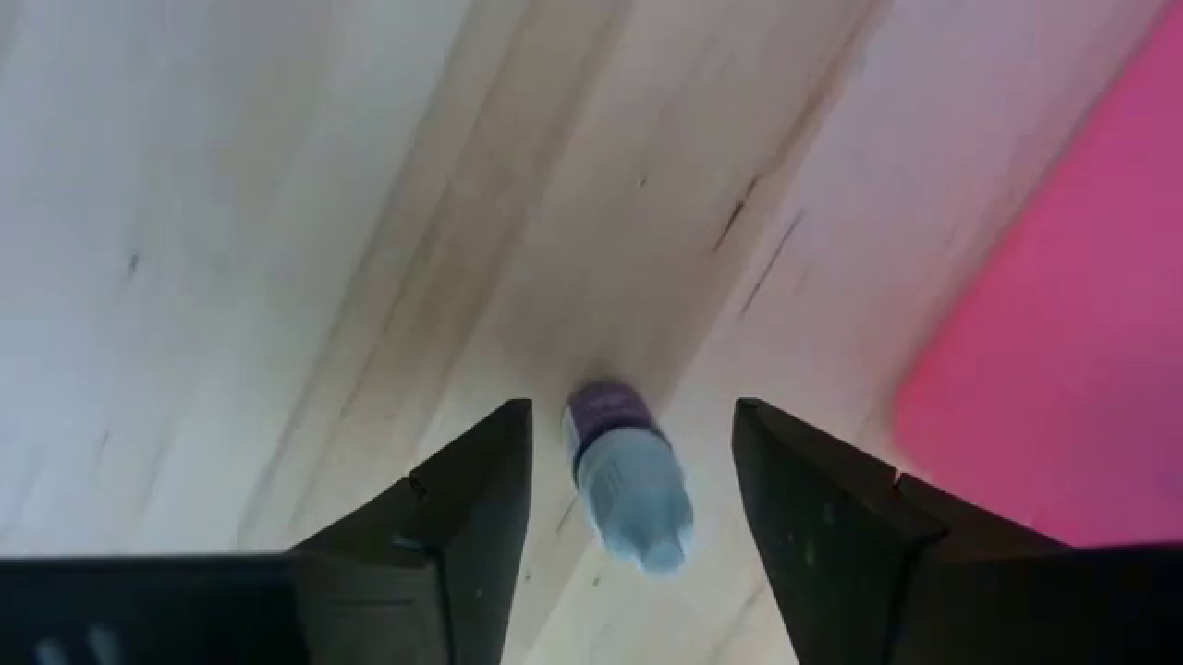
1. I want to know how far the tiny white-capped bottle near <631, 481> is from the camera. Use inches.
3.8 in
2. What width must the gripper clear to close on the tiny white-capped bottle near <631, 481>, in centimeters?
1.7 cm
